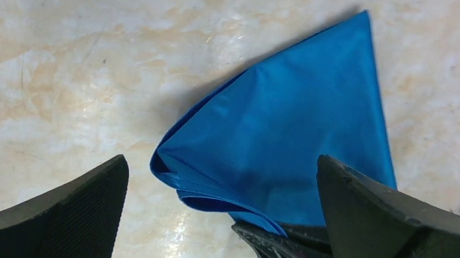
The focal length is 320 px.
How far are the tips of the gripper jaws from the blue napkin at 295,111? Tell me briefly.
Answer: The Euclidean distance from the gripper fingertips to the blue napkin at 295,111 is 16.2 centimeters.
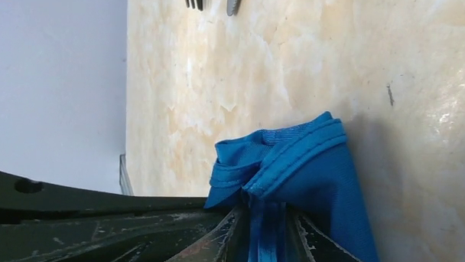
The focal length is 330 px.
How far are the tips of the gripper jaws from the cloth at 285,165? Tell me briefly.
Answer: The Euclidean distance from the gripper fingertips to the cloth at 285,165 is 4.1 centimeters.
